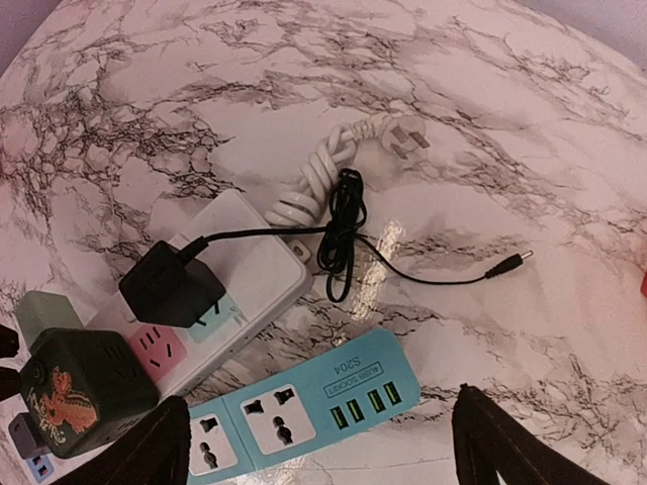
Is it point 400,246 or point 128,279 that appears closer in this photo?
point 128,279

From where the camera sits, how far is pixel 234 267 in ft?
0.653

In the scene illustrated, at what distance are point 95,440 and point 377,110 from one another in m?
0.281

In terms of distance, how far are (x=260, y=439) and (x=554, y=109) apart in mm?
329

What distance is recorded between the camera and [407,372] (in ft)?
0.566

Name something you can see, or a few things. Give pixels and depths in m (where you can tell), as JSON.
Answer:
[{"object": "coiled white cord", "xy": [318, 172]}, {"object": "thin black lead", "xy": [349, 227], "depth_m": 0.214}]

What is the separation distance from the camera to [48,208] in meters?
0.272

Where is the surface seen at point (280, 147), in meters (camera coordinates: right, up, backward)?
(-0.026, 0.069, -0.252)

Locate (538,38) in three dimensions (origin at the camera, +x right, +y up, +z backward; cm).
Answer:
(22.1, 20.0, -25.7)

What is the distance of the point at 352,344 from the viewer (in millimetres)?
180

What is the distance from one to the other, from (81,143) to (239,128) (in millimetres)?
175

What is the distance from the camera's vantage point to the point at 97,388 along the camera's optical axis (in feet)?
0.448

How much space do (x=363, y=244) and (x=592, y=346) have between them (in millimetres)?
185

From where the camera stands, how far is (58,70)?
335 mm

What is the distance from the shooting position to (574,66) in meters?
0.245

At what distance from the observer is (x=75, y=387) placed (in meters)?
0.131

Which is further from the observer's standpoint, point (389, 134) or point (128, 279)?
point (389, 134)

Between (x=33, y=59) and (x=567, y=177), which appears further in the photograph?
(x=33, y=59)
